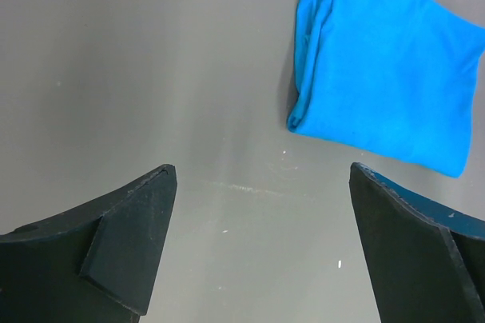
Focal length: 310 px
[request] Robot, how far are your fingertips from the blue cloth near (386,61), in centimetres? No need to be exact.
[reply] 25 cm
